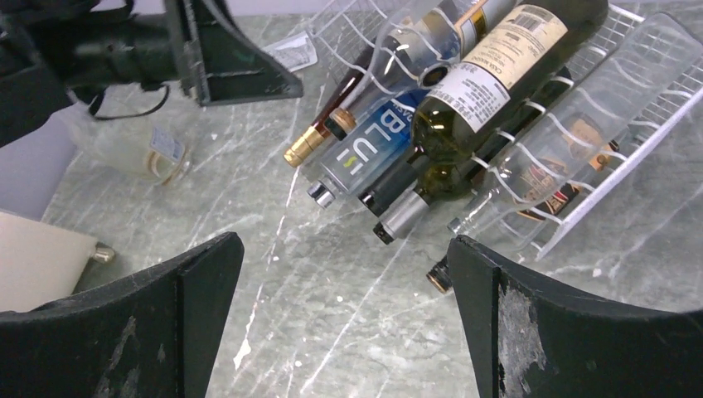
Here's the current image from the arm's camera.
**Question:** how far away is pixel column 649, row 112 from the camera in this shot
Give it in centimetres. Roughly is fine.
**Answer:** 31 cm, roughly.

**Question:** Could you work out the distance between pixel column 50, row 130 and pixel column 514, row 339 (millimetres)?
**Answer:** roughly 887 mm

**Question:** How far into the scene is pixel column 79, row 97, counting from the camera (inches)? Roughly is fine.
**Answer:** Depth: 12 in.

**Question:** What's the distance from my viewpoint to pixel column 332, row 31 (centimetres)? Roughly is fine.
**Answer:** The depth is 48 cm.

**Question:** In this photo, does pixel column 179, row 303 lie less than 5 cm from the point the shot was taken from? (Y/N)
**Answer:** N.

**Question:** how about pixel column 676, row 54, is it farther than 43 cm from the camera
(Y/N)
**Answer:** N.

